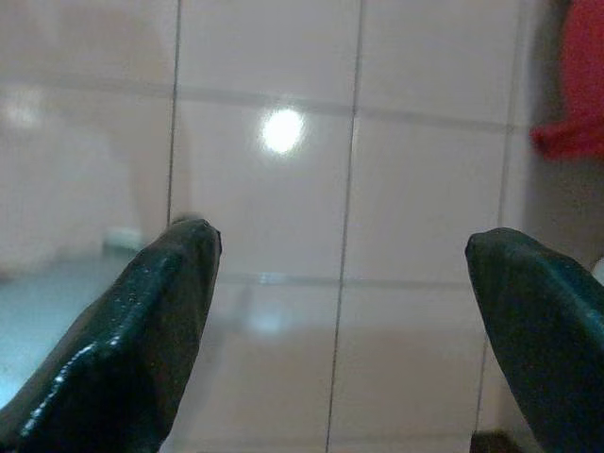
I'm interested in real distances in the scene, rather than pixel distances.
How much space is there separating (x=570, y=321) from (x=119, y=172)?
64.4cm

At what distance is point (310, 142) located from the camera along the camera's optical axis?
64.4cm

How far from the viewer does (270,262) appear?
656 millimetres

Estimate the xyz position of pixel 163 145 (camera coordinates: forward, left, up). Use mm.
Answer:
(611, 222, 120)

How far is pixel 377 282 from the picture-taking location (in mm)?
681

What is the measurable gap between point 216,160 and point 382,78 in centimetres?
31.1

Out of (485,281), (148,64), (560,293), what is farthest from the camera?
(148,64)

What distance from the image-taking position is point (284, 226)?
2.137 ft

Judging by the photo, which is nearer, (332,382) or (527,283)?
(527,283)

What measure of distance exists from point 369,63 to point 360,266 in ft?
1.134

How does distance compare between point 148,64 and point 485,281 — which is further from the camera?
point 148,64

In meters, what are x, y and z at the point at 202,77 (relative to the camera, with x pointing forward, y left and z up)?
(0.611, 0.160, 0.229)

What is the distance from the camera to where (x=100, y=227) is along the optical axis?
1.986ft

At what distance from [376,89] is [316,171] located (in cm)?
17.1

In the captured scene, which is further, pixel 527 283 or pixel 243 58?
pixel 243 58

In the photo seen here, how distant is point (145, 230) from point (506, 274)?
2.011 ft

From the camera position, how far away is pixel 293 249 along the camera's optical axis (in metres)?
0.657

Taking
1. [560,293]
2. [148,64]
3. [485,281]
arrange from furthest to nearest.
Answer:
[148,64] > [485,281] > [560,293]

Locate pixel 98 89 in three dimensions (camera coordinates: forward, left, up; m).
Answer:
(0.591, 0.316, 0.204)

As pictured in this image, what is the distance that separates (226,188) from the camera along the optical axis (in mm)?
632

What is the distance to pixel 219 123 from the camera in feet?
2.037

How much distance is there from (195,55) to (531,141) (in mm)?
602

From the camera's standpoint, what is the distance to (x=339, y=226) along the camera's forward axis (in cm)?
66.2
